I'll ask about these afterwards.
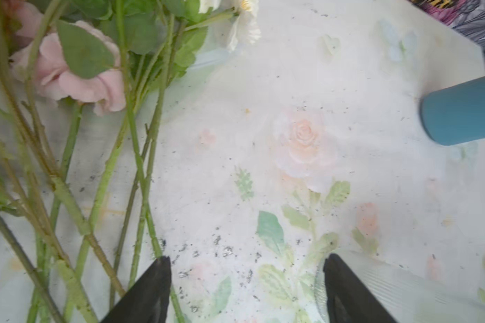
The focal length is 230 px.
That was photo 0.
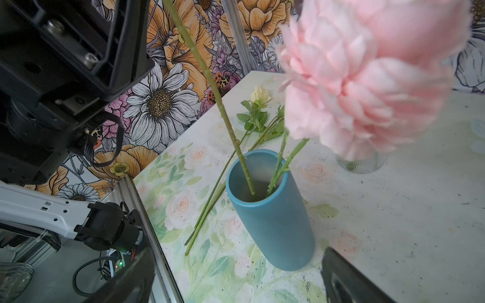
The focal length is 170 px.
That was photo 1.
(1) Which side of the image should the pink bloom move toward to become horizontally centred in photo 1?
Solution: Left.
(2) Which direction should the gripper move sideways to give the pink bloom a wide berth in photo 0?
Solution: Right.
